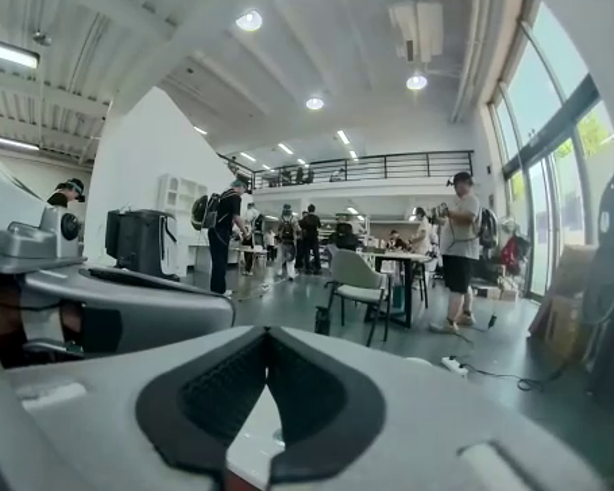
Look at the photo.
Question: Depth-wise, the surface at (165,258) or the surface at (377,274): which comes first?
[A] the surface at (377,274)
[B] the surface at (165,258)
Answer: A

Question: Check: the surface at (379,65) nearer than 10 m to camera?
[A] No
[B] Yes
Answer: B

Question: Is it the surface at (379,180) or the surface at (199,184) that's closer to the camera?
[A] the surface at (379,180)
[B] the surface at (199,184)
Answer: B

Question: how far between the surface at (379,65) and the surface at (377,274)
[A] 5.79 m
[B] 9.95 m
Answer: A

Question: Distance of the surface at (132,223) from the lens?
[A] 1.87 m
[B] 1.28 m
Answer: A

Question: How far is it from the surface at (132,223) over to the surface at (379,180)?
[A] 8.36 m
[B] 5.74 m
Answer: B

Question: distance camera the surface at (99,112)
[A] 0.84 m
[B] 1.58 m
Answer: B

